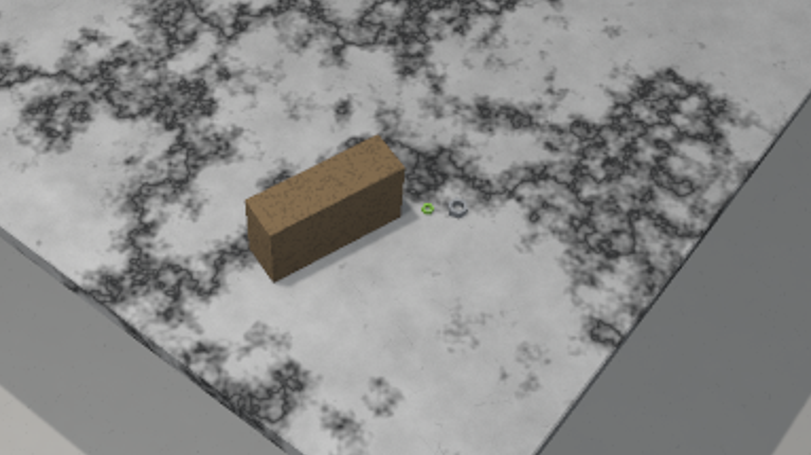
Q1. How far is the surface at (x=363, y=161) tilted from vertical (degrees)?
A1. 90

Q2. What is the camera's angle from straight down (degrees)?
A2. 34

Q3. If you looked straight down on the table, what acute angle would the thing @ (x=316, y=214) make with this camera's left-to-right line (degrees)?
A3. 34

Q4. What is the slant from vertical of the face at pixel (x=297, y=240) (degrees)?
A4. 0

